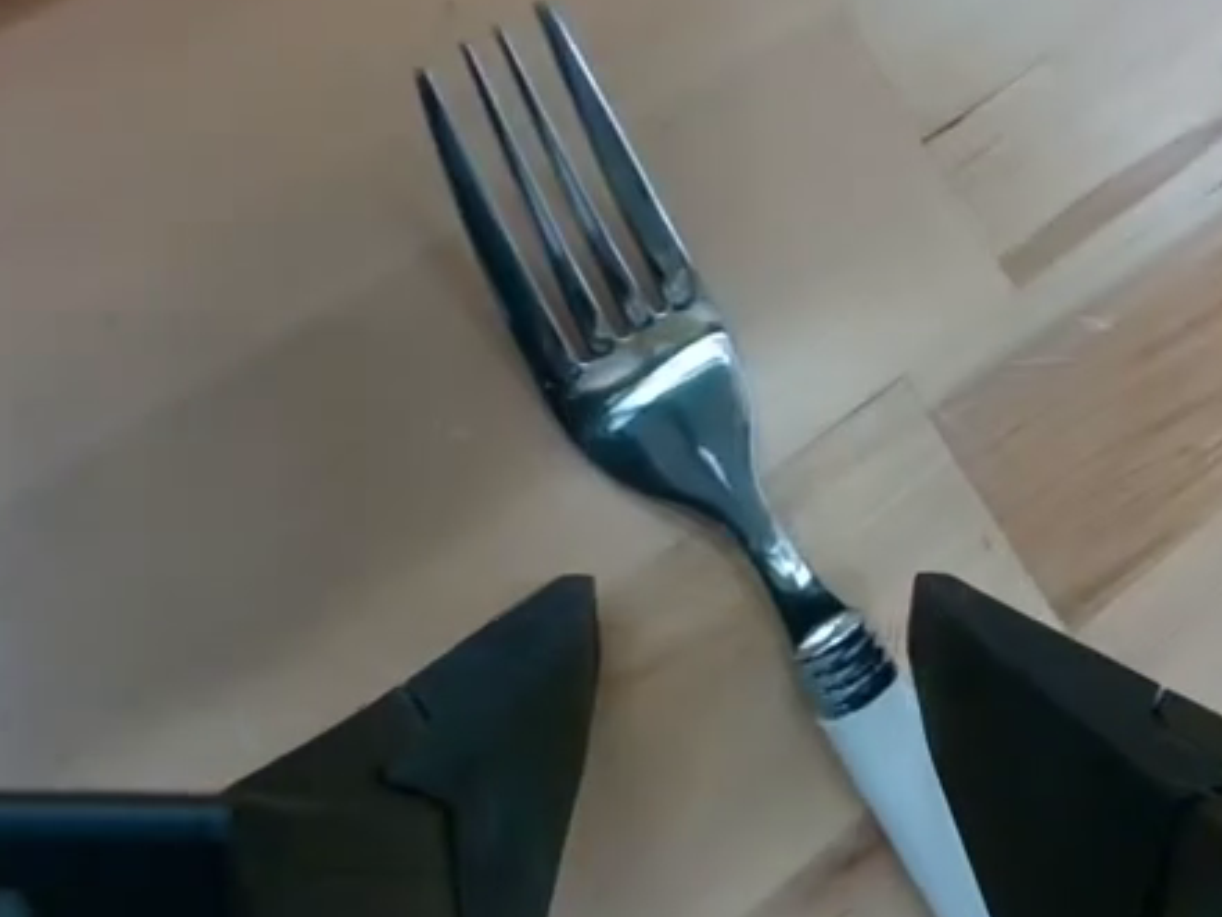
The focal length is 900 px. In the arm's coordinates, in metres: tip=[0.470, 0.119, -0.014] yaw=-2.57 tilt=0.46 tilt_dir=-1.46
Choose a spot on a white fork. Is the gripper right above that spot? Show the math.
White fork: pixel (705, 455)
Spot straight below the gripper: (765, 619)
Error right in the picture ≈ -0.011 m
Error up in the picture ≈ 0.019 m
Picture right, in the arm's axes = (cos(yaw), sin(yaw)) = (cos(-2.57), sin(-2.57)) = (-0.841, -0.541)
Picture up, in the arm's axes = (-sin(yaw), cos(yaw)) = (0.541, -0.841)
Move = error right × picture right + error up × picture up = -0.011 × (-0.841, -0.541) + 0.019 × (0.541, -0.841) = (0.020, -0.010) m
New position = tip + move = (0.470, 0.119) + (0.020, -0.010) = (0.490, 0.109) m
Length of the move = √(0.020² + (-0.010)²) = 0.022 m
Lined up (within 0.02 m)? 0.022 ≥ 0.02, so no
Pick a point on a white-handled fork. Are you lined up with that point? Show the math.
White-handled fork: pixel (652, 372)
Spot straight below the gripper: (765, 619)
Error right in the picture ≈ -0.016 m
Error up in the picture ≈ 0.027 m
Picture right, in the arm's axes = (cos(yaw), sin(yaw)) = (cos(-2.57), sin(-2.57)) = (-0.841, -0.541)
Picture up, in the arm's axes = (-sin(yaw), cos(yaw)) = (0.541, -0.841)
Move = error right × picture right + error up × picture up = -0.016 × (-0.841, -0.541) + 0.027 × (0.541, -0.841) = (0.028, -0.014) m
New position = tip + move = (0.470, 0.119) + (0.028, -0.014) = (0.498, 0.105) m
Length of the move = √(0.028² + (-0.014)²) = 0.031 m
Lined up (within 0.02 m)? 0.031 ≥ 0.02, so no
